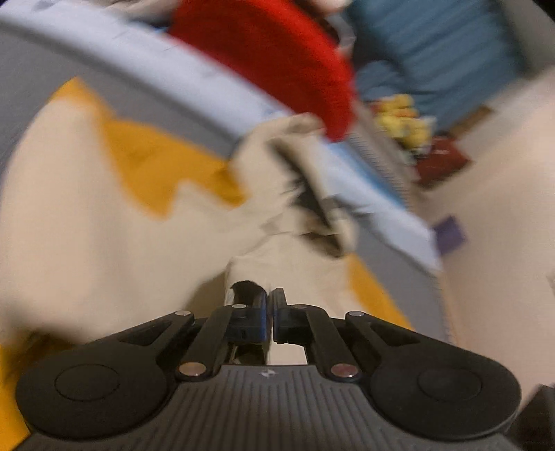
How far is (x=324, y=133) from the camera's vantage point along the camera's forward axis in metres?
0.680

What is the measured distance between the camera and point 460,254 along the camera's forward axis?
1278 millimetres

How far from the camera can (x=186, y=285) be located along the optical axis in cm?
22.8

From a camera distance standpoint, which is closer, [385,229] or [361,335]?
[361,335]

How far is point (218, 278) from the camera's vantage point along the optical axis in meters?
0.256

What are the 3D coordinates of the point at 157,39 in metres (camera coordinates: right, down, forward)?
(-0.242, -0.407, 0.395)

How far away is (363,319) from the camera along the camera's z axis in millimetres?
89

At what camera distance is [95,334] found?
14.4cm

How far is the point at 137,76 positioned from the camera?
1.098 feet

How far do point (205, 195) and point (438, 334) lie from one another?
0.919m

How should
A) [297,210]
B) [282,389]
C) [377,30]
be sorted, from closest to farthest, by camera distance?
1. [282,389]
2. [297,210]
3. [377,30]

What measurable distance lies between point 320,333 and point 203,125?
417 millimetres

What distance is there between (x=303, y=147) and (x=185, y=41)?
0.410 m

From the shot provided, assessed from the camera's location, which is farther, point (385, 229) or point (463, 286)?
point (463, 286)

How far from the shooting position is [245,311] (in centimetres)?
10.2

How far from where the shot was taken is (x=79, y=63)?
0.873 feet

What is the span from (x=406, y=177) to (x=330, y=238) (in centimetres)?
123.2

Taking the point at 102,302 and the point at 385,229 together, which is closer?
the point at 102,302

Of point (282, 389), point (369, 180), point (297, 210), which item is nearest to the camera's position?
point (282, 389)

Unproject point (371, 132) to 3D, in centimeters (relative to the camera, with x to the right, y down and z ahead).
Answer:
(51.2, -50.4, 118.2)

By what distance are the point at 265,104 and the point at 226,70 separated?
12.9 centimetres

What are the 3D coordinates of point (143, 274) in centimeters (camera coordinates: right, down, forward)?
(-10.9, 3.7, 19.9)

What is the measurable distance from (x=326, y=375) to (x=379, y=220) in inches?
28.29
